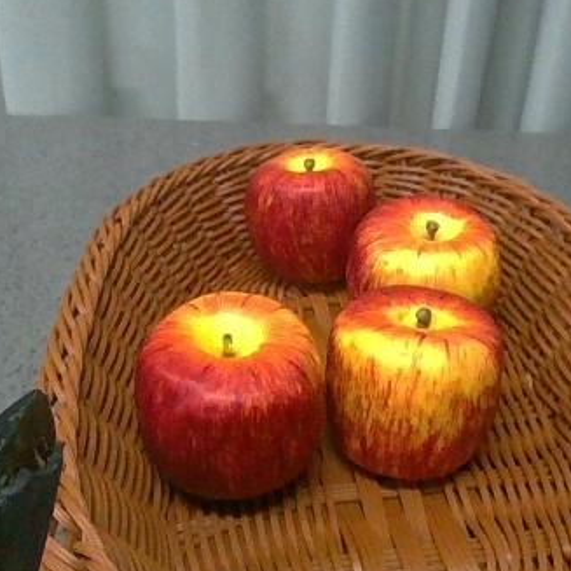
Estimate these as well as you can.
<question>Would the gripper have to move left or right to meet the apples at <414, 381>?</question>
<answer>right</answer>
<question>How far away along the pointing direction is the apples at <414, 381> from the gripper fingertips? Round it. Write numbers in words.</question>
<answer>eleven centimetres</answer>
